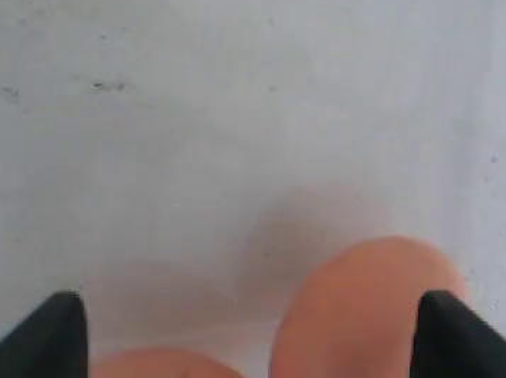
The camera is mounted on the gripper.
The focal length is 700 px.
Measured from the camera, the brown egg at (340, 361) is 14 cm away.
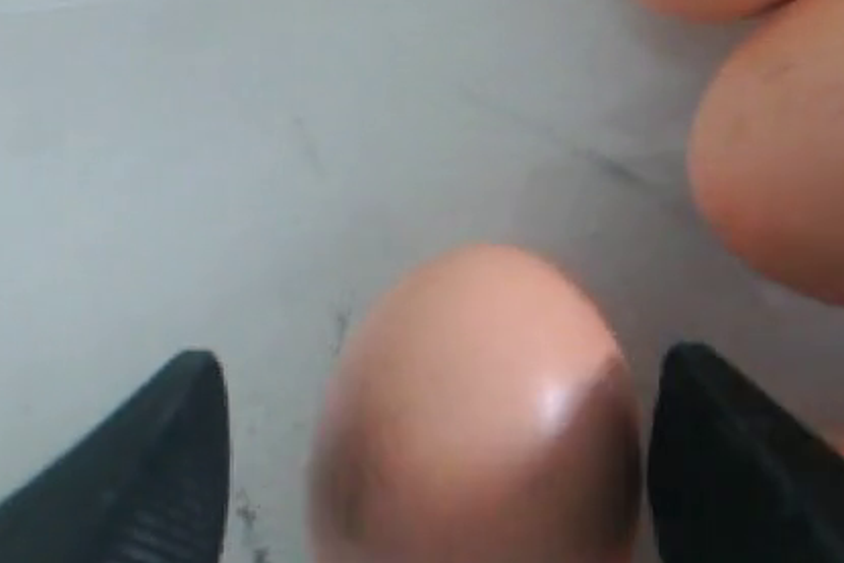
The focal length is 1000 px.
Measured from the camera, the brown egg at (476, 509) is 11 cm away.
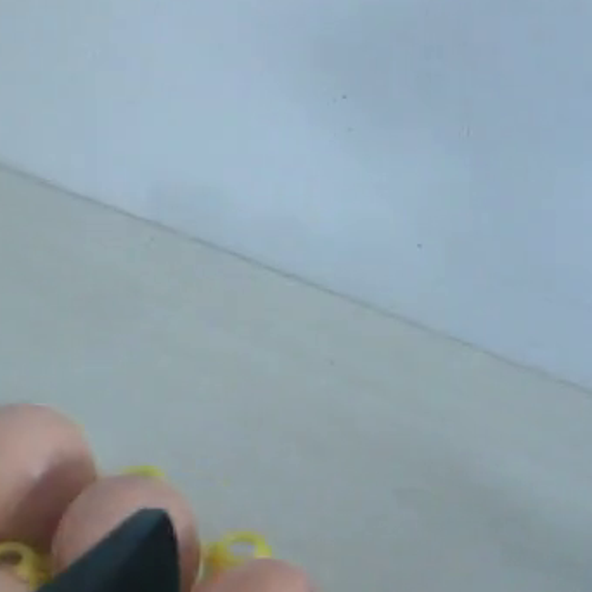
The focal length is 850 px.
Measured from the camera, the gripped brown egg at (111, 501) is 26 cm away.
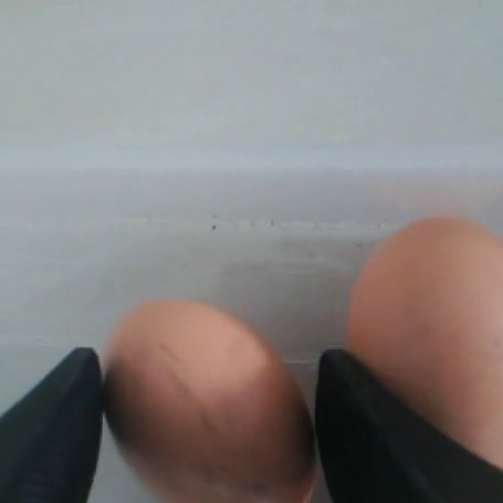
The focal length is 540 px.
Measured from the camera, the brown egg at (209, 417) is 10 cm away.
